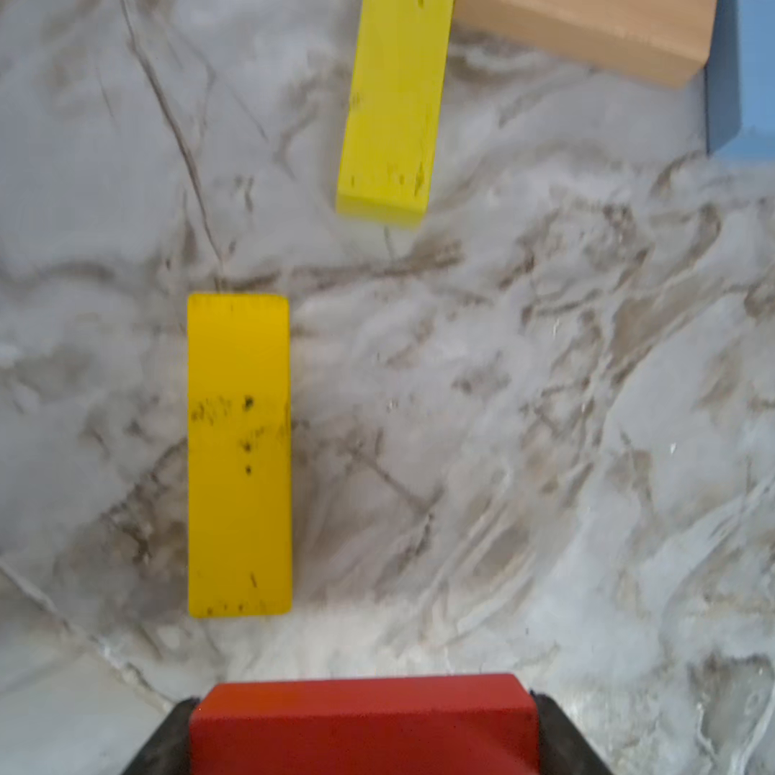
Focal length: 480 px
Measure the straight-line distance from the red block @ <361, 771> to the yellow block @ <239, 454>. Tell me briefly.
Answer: Looks like 0.088 metres.
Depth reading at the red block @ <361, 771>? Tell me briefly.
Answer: Roughly 0.079 metres from the viewpoint.
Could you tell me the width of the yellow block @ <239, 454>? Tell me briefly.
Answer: Roughly 0.030 metres.
